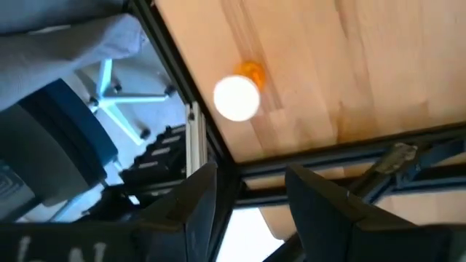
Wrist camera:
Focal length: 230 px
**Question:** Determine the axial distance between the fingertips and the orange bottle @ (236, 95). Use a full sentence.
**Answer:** Depth-wise, along the approach, the orange bottle @ (236, 95) lies in front of the fingers by 11.8 cm.

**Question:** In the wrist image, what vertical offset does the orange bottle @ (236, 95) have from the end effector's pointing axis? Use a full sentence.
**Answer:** In the wrist view, the vertical jog that puts the tool tip in line with the orange bottle @ (236, 95) is 1.0 cm up.

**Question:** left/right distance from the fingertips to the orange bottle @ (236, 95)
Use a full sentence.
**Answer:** The arm's lateral step to align the jaws with the orange bottle @ (236, 95) is 0.6 cm left.

